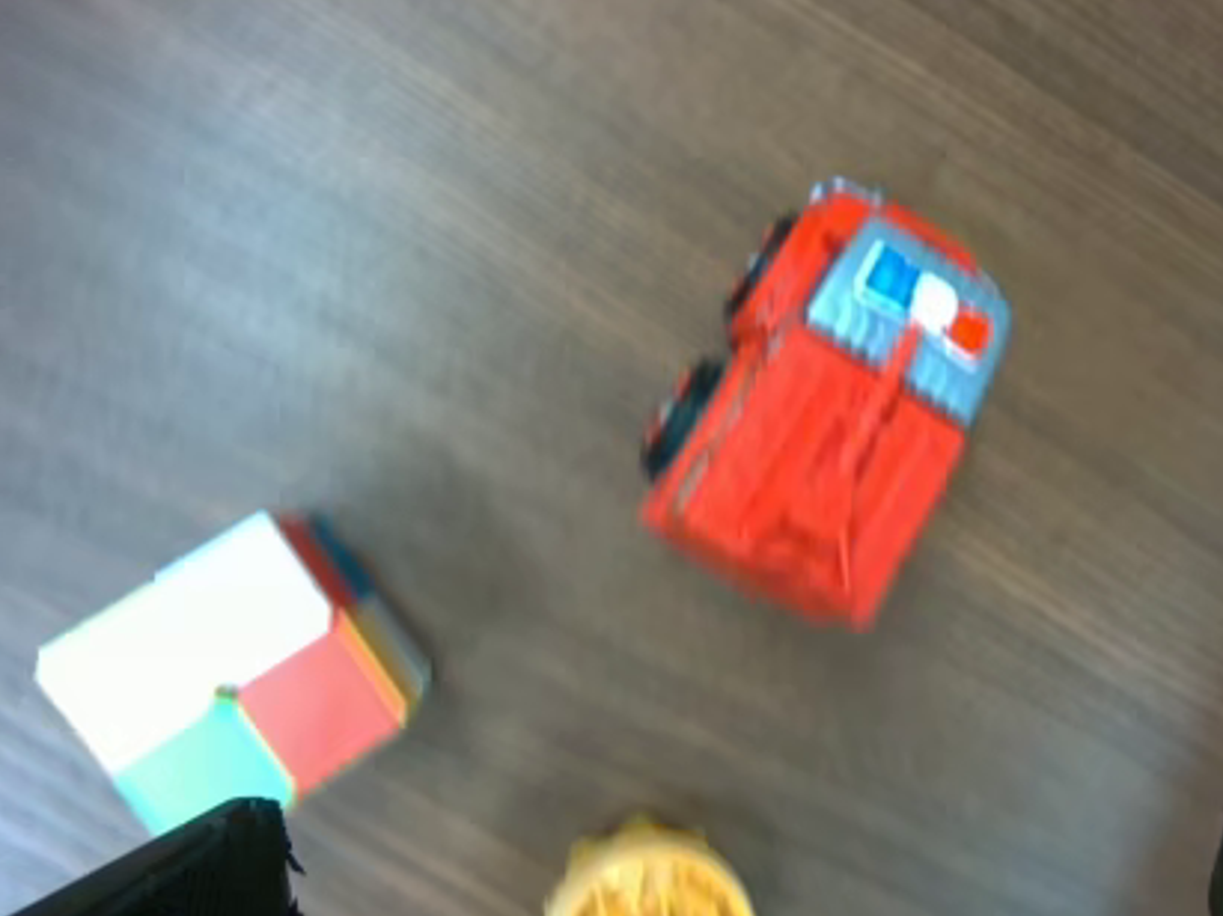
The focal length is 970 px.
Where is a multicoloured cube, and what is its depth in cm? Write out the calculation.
Location: (242, 676)
Opposite edges: (165, 569), (311, 791)
Size in the image = sqrt((311 - 165)^2 + (791 - 569)^2) = 266 px
Actual size: about 5.0 cm
Distance from the camera = focal length * actual size / size in the image = 970 * 5.0 / 266 = 18.2 cm
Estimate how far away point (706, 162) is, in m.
0.255
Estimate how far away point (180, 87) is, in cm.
22.7
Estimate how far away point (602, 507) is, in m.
0.249
